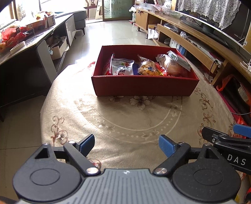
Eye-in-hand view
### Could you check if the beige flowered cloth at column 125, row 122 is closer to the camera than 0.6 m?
yes

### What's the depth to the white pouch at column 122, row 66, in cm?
Roughly 31.4 cm from the viewpoint.

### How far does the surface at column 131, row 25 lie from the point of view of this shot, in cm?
The camera is 171.4 cm from the surface at column 131, row 25.

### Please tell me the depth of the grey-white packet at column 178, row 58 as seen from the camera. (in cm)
Around 27.5 cm.

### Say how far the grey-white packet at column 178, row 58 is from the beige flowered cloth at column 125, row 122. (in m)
Straight line: 0.222 m.

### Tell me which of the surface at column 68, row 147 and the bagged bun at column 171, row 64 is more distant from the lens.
the bagged bun at column 171, row 64

